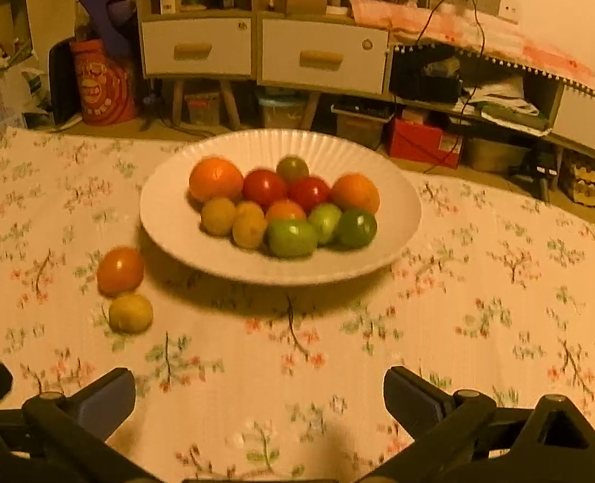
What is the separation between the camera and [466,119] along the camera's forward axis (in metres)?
1.09

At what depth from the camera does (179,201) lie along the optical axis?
298 mm

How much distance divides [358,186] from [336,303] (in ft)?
0.28

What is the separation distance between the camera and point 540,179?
1.06 metres

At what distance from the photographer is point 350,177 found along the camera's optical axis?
28.8 cm

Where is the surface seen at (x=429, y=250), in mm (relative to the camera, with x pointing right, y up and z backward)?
(105, -6, -308)

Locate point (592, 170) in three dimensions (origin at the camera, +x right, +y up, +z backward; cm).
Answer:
(99.6, 26.4, -106.9)

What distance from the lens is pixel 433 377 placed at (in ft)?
0.70

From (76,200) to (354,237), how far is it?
261mm

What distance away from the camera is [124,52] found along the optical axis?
3.900 feet

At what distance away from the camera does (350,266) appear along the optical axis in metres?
0.24

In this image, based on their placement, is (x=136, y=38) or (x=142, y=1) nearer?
(x=142, y=1)

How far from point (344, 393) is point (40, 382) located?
17.9 cm

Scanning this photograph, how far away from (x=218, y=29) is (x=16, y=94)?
909 mm

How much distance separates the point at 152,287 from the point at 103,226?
90mm

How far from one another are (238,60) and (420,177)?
904 millimetres

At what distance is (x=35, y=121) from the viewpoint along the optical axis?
1296 millimetres

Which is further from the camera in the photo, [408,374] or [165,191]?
[165,191]

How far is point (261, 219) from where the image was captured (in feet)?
0.89

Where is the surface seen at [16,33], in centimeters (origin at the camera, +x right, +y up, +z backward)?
(-128.0, 103.7, -136.0)

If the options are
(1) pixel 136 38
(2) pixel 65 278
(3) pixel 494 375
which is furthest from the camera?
(1) pixel 136 38

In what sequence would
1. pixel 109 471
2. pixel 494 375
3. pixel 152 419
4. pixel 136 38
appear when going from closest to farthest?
pixel 109 471, pixel 152 419, pixel 494 375, pixel 136 38

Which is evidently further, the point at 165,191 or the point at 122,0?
the point at 122,0
